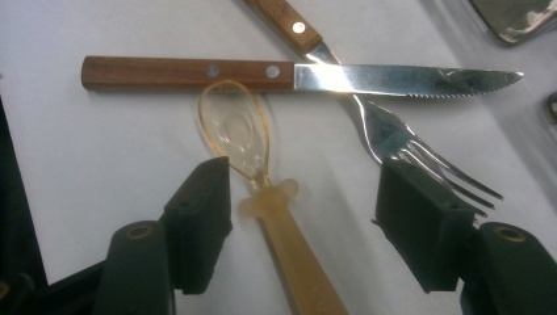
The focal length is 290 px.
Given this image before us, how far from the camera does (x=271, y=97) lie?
0.464 ft

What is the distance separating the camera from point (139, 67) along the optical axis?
132 mm

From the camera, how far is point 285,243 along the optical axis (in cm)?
11.6

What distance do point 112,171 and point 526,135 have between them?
0.202 m

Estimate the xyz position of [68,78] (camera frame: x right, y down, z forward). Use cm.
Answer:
(-10.4, -4.0, 14.0)

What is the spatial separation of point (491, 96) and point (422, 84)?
0.044m

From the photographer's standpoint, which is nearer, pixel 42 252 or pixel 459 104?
pixel 42 252

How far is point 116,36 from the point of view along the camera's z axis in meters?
0.147

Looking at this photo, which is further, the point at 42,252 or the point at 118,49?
the point at 118,49

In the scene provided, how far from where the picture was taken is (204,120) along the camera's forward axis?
5.42 inches

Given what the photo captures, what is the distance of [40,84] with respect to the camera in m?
0.139

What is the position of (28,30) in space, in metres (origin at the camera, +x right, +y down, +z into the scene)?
(-0.128, -0.066, 0.146)

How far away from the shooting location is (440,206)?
0.068 metres

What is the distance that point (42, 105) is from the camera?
0.137 m

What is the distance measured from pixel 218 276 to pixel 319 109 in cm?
9.0

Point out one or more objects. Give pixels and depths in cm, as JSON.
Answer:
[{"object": "fork", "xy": [394, 143], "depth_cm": 13.7}, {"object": "translucent amber spoon", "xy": [263, 197], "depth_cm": 12.1}, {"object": "knife", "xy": [296, 75], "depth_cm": 13.2}]

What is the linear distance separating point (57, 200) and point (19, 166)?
0.025 metres
